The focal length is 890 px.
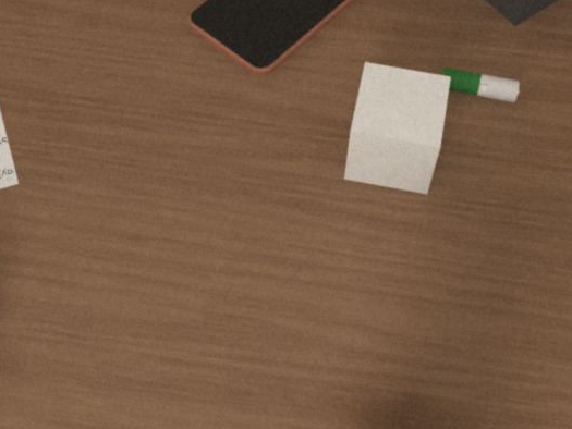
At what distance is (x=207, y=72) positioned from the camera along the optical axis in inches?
23.43

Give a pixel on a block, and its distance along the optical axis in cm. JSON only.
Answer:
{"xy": [397, 127], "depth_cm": 51.1}

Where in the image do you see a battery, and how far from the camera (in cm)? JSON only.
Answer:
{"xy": [482, 85], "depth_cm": 57.7}

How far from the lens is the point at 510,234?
537 mm

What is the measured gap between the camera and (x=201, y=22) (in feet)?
1.989

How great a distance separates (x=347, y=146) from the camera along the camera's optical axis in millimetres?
567

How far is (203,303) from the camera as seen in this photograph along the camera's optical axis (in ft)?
1.683

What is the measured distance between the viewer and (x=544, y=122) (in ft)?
1.897

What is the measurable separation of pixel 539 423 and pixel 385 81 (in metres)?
0.211

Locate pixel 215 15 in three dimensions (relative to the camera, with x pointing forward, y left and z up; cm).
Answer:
(60.9, 4.9, 13.7)

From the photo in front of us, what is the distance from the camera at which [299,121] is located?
57.6 cm

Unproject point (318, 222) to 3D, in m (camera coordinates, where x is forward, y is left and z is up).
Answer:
(0.540, -0.020, -0.005)

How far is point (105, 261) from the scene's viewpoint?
0.525 m

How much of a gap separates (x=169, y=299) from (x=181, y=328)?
19mm
